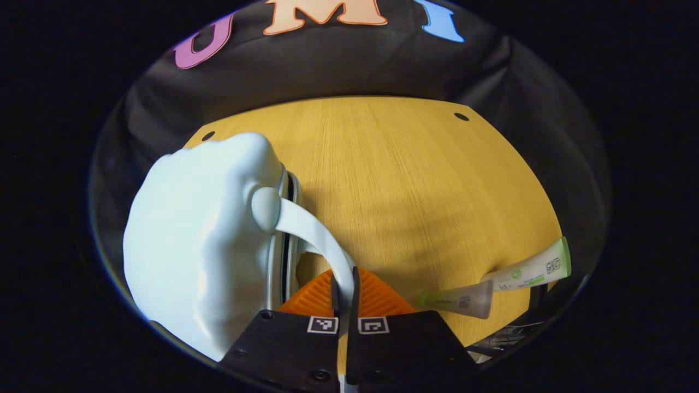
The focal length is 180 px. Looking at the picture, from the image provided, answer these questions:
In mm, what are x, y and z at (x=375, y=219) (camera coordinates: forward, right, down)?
(224, 34, 28)

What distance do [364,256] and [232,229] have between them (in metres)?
0.149

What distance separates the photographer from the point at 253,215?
115 mm

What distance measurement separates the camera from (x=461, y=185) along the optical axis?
252 mm

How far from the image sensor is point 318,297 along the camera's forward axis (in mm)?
98

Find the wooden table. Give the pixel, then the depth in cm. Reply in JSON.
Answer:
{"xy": [404, 179], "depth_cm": 25.9}

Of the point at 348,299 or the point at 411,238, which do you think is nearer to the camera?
the point at 348,299

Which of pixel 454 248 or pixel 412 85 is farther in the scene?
pixel 412 85

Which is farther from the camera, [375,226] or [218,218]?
[375,226]

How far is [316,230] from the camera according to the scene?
13.0cm

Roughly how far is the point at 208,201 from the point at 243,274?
66 mm

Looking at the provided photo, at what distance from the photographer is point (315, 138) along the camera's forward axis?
12.73 inches

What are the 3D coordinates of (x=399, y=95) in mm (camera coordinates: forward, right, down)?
(463, 164, -392)

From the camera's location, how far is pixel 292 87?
415 millimetres

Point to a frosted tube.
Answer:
(456,301)

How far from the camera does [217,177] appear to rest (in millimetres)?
106

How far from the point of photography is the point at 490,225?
0.691ft

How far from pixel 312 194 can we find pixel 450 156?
268 mm

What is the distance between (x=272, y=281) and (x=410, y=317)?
4.27 inches

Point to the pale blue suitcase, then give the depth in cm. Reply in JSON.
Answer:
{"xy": [202, 240], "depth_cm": 8.4}
